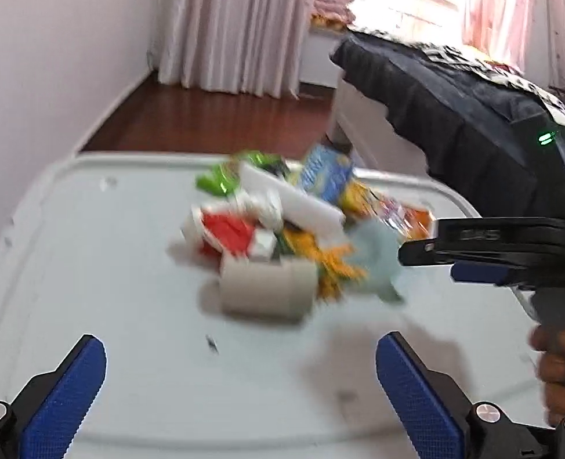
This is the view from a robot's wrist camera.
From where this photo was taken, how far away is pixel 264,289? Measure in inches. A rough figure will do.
Approx. 11 inches
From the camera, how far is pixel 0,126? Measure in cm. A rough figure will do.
Approx. 53 centimeters
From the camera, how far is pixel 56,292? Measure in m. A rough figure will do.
Approx. 0.26 meters
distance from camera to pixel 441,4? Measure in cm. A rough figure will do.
Approx. 229 centimeters
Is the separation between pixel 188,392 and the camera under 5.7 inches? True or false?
False
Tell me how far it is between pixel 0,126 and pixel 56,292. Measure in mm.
Approx. 534 millimeters
